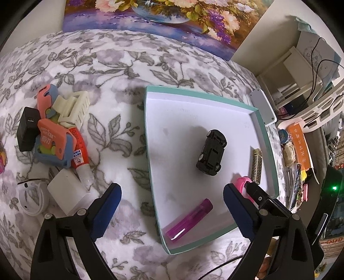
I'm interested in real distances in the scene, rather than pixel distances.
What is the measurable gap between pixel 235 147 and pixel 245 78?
12.78 inches

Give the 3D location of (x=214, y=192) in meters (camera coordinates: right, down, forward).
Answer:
(0.070, 0.071, 0.197)

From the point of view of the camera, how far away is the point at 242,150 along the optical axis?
0.820 feet

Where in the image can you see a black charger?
[28,131]

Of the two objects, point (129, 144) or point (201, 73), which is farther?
point (201, 73)

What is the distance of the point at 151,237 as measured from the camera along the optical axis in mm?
147

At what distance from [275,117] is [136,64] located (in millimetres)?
389

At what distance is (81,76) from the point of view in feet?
0.56

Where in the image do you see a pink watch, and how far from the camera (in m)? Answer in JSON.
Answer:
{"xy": [242, 183], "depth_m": 0.204}

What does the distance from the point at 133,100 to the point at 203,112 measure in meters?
0.13

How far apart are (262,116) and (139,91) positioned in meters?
0.34

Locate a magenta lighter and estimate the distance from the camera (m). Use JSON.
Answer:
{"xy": [188, 219], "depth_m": 0.162}

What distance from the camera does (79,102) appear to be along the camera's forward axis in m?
0.14

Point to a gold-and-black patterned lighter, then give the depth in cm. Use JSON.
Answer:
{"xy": [257, 167], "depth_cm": 23.5}

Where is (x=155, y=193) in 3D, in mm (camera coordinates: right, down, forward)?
(-21, 59, 166)

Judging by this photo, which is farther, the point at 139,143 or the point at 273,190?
the point at 273,190

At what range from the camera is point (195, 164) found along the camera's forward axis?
0.653 feet

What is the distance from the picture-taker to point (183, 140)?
0.667ft

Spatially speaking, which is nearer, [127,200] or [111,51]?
[127,200]

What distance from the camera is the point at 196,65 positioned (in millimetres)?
286

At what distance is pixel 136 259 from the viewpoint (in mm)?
129

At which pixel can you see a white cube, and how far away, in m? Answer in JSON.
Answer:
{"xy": [66, 195], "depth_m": 0.105}

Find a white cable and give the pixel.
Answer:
(30, 200)
